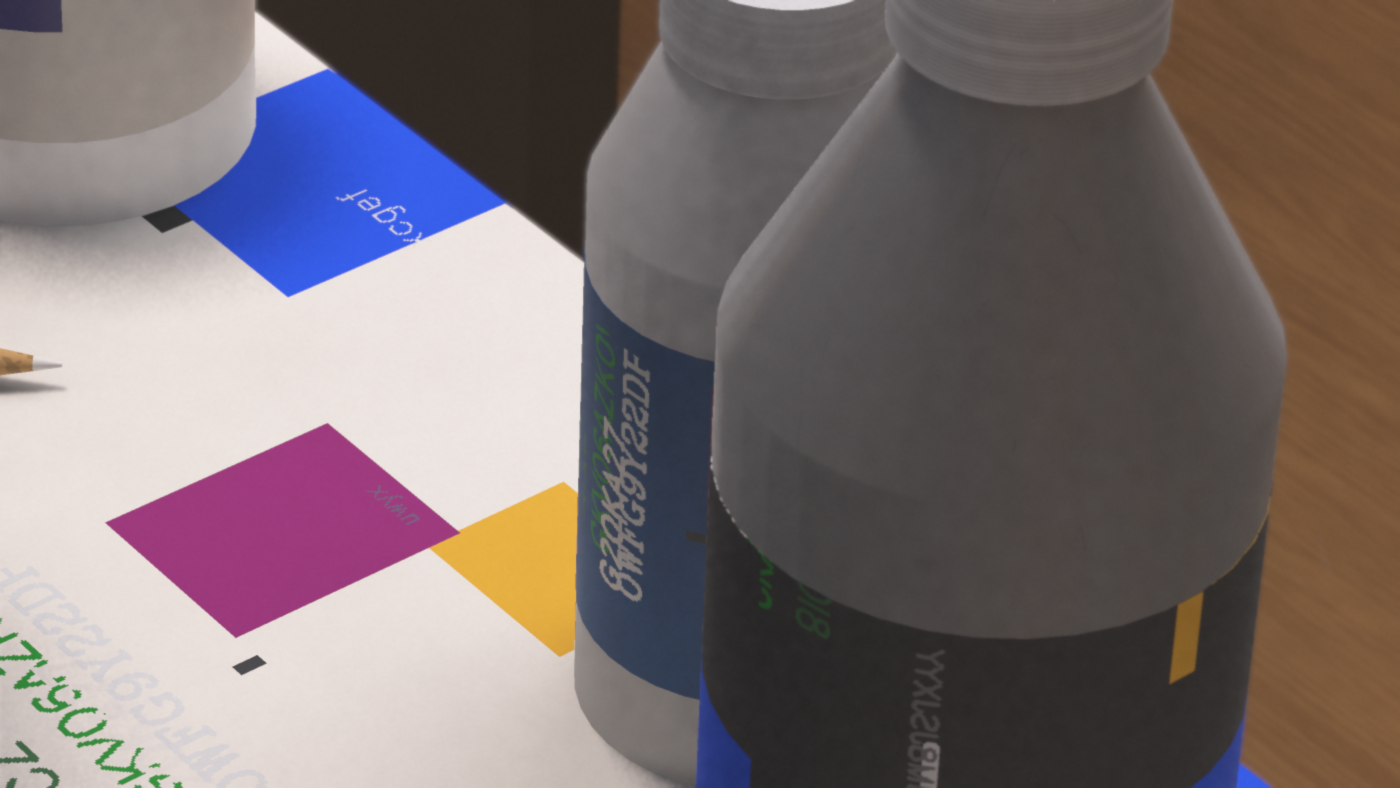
quick check: point 1295,125 or point 1124,718 closer to cam? Answer: point 1124,718
Measure point 1295,125 to point 1182,291, straight line. In centimetres, please. Number only. Answer: 179.7
Point 475,207 — depth, in centimetres? Number only. Answer: 84.9
